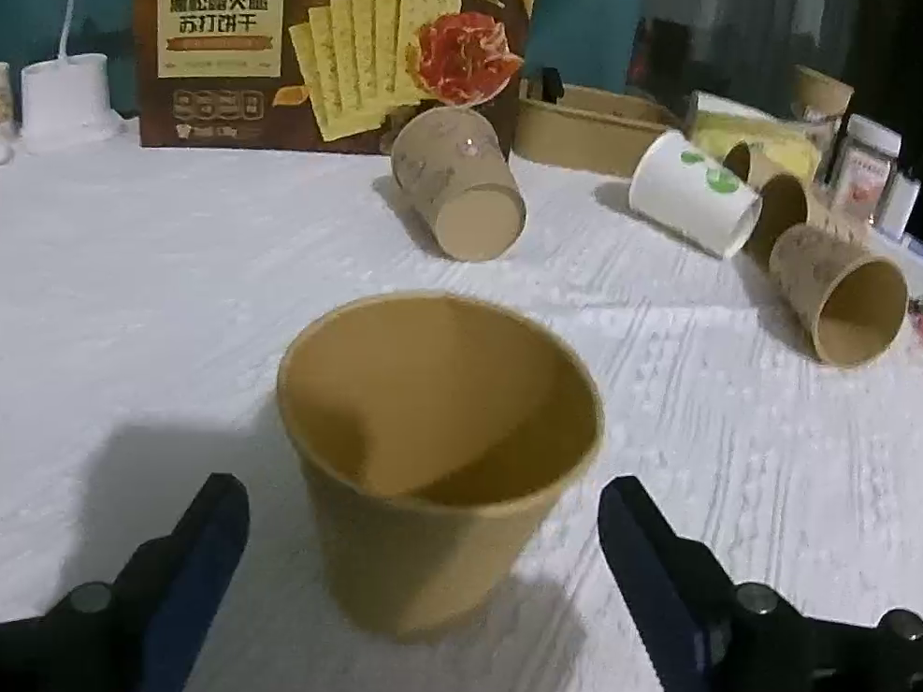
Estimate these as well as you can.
Operator: Width of the plain brown paper cup located at (450,167) please. Use inches.
Robot: That'd be about 2.4 in.
Operator: What's the depth of the white desk lamp in this frame, in inches?
Robot: The camera is 17.9 in from the white desk lamp.
